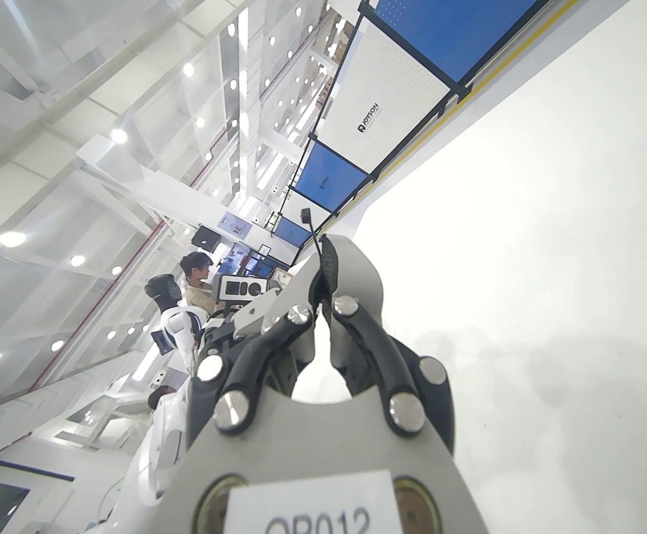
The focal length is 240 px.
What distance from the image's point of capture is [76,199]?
3.763 metres

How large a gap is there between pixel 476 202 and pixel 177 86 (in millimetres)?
5750

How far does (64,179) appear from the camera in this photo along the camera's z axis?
3.309m

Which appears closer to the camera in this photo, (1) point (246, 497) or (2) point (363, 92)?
(1) point (246, 497)

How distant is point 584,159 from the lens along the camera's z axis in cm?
20.3

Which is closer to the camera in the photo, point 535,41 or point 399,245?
point 399,245

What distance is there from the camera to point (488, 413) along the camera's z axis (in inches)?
6.64

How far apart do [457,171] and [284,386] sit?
0.415 metres

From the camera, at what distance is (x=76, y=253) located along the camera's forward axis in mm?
4135

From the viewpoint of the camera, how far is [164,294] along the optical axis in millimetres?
1575

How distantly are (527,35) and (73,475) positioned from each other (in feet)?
27.762

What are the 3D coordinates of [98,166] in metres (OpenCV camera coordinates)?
(-3.402, -1.299, 3.319)

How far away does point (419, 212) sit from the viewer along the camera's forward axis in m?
0.418

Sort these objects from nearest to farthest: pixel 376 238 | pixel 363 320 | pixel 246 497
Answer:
pixel 246 497 → pixel 363 320 → pixel 376 238

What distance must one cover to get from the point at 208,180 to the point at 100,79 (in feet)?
8.559

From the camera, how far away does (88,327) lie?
15.643 ft

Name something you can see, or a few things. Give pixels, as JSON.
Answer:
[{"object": "zip tie", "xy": [311, 226]}]

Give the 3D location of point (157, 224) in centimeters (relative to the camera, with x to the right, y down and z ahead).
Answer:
(-405.5, -70.9, 536.5)
